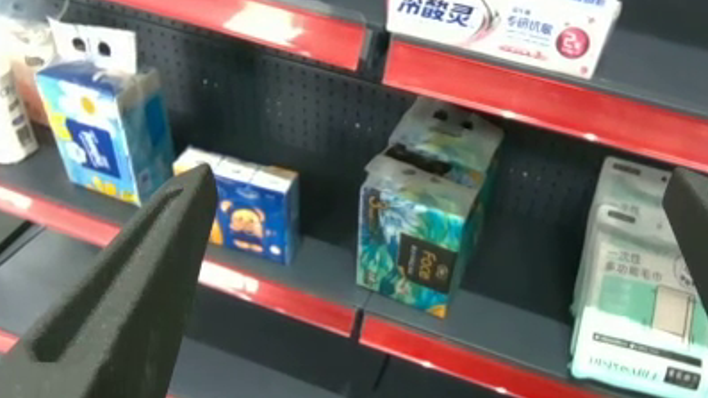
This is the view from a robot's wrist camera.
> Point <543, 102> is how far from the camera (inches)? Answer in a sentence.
The distance between the lens and point <543, 102> is 19.4 inches.
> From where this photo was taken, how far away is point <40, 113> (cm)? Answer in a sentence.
The depth of point <40, 113> is 98.5 centimeters.
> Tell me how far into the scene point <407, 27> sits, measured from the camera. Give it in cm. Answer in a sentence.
Point <407, 27> is at a depth of 52.5 centimeters.
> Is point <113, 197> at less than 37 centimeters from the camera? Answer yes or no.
no
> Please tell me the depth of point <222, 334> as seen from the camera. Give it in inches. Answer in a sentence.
Point <222, 334> appears at a camera distance of 45.1 inches.
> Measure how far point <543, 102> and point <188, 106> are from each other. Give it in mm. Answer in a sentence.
The segment joining point <543, 102> and point <188, 106> has a length of 741 millimeters.
